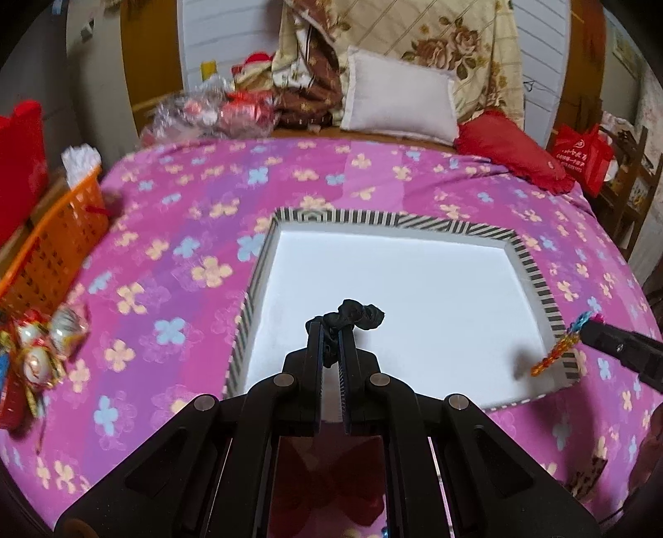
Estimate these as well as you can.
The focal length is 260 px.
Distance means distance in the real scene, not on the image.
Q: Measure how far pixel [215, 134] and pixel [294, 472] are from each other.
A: 0.791 metres.
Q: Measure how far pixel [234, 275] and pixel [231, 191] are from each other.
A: 0.192 metres.
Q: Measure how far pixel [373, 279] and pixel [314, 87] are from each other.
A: 0.708 metres.
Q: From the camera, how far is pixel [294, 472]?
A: 0.142 metres.
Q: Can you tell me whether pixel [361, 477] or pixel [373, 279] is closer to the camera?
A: Pixel [361, 477].
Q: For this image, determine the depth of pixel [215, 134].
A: 0.621 metres.
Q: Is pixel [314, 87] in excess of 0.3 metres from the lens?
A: Yes.
